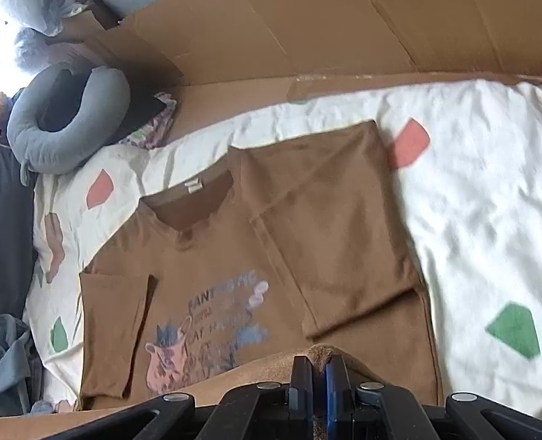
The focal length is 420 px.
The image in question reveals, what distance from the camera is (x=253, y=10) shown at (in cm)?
59.9

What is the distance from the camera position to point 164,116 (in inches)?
34.02

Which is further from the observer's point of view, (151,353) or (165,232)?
(165,232)

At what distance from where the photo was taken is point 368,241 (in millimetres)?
452

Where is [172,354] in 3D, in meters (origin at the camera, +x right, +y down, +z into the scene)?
(-0.137, 0.179, 0.550)

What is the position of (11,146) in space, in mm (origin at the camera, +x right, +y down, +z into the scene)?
(-587, -176, 822)

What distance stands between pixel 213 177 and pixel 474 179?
15.05 inches

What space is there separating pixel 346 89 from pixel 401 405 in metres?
0.597

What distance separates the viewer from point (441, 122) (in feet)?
1.541

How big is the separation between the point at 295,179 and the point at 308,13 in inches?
9.47

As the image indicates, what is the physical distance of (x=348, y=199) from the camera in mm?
492

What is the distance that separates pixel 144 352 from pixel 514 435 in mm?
589

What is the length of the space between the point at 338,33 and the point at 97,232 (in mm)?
542

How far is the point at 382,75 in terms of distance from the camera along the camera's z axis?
1.963 ft

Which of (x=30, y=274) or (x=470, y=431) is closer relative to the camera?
(x=470, y=431)

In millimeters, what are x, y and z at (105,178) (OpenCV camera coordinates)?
(-323, -85, 784)

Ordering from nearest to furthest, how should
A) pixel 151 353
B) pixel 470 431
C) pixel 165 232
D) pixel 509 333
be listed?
pixel 470 431
pixel 509 333
pixel 151 353
pixel 165 232

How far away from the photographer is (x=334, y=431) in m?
0.088

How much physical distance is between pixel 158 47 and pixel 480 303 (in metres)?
0.760

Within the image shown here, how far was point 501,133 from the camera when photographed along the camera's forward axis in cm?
41.1

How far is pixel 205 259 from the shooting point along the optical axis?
0.586 m

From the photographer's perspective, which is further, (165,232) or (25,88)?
(25,88)

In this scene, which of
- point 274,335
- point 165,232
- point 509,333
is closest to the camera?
point 509,333
